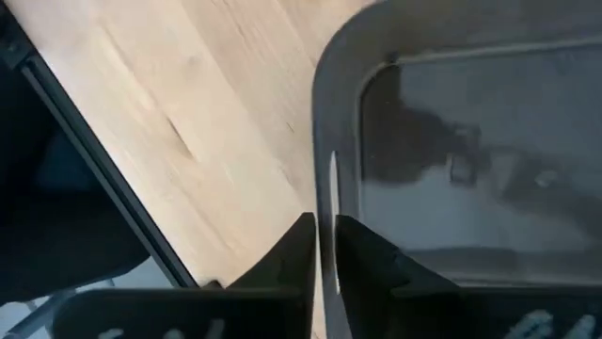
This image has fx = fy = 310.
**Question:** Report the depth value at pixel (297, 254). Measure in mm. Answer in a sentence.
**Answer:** Along the camera's viewing axis, pixel (297, 254) is 73 mm out.

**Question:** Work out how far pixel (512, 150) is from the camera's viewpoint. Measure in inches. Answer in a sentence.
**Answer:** Seen from the camera, pixel (512, 150) lies at a depth of 5.5 in.

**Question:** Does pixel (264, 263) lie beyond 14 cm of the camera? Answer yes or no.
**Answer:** no

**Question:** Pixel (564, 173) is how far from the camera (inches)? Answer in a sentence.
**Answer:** The camera sees pixel (564, 173) at a depth of 5.4 in.

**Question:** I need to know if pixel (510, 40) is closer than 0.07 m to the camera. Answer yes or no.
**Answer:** no

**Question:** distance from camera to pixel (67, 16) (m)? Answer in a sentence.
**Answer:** The camera is separated from pixel (67, 16) by 0.183 m.

